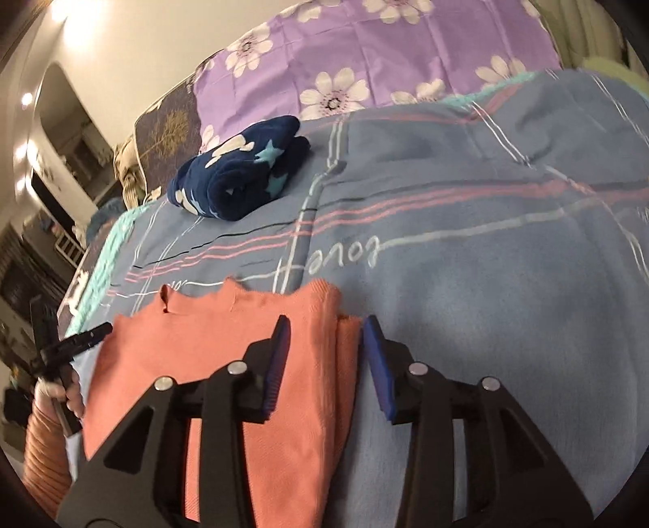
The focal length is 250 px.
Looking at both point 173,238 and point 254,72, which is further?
point 254,72

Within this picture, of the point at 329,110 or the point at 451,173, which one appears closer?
the point at 451,173

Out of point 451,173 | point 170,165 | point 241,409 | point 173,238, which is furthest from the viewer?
point 170,165

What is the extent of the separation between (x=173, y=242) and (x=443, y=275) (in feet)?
1.530

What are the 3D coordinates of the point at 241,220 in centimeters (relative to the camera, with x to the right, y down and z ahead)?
(-11.6, -5.0, 32.6)

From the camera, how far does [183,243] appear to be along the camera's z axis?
39.5cm

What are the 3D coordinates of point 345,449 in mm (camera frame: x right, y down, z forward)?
(11, 108, 109)

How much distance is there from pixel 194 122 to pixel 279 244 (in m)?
1.024

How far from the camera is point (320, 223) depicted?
245 millimetres

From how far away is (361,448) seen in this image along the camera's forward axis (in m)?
0.106

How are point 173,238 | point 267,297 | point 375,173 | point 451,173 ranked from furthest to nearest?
point 173,238 → point 375,173 → point 451,173 → point 267,297

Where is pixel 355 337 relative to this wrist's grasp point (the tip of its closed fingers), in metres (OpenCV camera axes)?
(0.016, 0.011, 0.014)

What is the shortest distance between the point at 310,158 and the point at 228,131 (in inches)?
25.74

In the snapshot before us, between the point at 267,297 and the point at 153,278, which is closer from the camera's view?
the point at 267,297

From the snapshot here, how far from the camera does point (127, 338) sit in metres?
0.260

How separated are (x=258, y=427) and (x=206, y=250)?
249 mm

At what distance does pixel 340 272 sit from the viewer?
196 mm

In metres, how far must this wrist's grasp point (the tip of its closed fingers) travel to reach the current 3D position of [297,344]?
0.035

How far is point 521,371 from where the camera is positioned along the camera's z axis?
0.294ft

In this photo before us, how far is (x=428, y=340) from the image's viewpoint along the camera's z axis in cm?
13.0

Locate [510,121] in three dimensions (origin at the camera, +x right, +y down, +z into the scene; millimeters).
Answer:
(334, -244, 307)

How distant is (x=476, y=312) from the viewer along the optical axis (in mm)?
124

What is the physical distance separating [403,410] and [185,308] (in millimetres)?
263

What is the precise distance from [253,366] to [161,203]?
0.824 m

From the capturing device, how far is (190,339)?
0.697ft

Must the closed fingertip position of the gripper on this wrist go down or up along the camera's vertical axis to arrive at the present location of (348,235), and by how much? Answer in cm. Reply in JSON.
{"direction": "up", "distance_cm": 5.5}

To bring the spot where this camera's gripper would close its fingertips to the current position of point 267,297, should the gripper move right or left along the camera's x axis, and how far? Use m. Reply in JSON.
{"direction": "left", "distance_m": 0.050}
